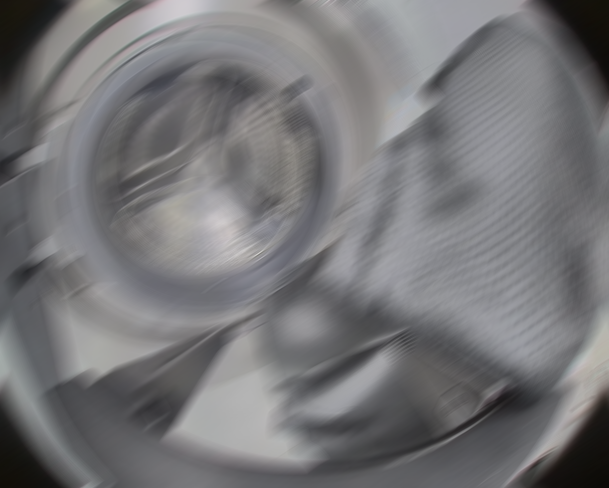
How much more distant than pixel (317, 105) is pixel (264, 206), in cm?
35.8
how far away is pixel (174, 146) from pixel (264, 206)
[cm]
30.3
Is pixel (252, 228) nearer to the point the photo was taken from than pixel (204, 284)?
No
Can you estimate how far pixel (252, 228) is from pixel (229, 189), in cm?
14.8
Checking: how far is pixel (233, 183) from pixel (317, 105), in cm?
33.0
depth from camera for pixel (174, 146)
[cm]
27.8
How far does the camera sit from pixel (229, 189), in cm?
41.2
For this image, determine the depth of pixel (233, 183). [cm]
41.0
